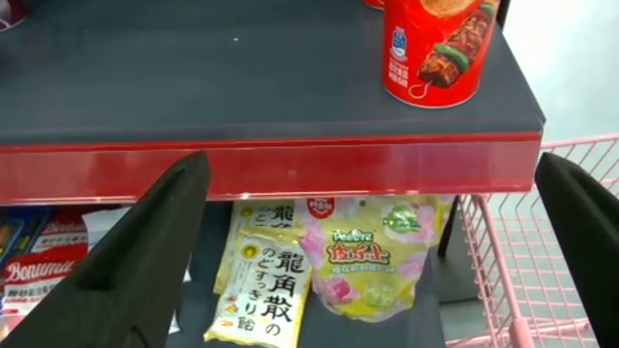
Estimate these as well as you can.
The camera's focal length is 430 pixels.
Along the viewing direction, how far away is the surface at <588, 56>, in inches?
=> 67.5 in
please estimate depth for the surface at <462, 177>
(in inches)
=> 10.8 in
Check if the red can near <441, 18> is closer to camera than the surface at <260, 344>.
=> Yes
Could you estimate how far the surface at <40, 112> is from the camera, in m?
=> 0.303 m
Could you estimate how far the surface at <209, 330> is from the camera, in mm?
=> 594 mm
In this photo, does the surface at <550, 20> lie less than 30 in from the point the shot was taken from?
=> No
